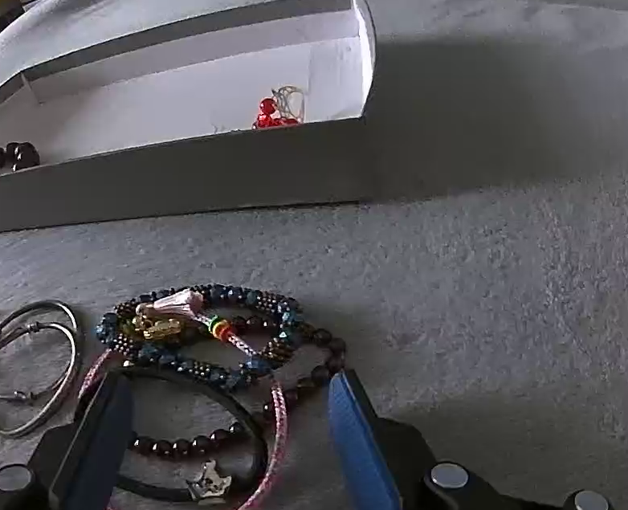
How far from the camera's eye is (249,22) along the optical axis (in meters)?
0.322

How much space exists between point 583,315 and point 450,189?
7.6cm

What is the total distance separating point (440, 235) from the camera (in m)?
0.175

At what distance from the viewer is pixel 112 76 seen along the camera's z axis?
353 millimetres

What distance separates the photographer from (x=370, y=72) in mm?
204

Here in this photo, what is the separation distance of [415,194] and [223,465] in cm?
12.4

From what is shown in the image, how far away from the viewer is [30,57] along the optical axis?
0.517 meters

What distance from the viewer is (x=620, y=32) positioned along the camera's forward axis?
11.86 inches

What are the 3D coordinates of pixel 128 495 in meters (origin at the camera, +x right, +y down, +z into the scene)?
(-0.048, 0.066, 0.116)

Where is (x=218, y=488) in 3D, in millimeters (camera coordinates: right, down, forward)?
(-23, 59, 114)

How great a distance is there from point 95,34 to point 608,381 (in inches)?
24.07

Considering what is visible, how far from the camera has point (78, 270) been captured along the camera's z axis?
193 millimetres

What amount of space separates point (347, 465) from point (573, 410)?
0.219ft

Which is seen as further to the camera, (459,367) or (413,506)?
(459,367)

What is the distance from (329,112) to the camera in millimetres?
249

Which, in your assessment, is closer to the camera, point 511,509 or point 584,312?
point 511,509

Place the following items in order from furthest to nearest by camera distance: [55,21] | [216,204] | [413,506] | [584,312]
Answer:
[55,21] > [216,204] > [584,312] > [413,506]

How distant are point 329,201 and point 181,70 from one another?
212mm

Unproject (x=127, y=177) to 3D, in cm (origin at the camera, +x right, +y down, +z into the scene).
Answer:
(-7.6, -3.3, 19.2)

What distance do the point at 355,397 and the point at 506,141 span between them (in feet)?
0.522

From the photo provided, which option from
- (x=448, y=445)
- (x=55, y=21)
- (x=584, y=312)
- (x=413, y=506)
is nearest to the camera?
(x=413, y=506)

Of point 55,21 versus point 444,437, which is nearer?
point 444,437

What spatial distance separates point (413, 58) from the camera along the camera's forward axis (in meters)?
0.296
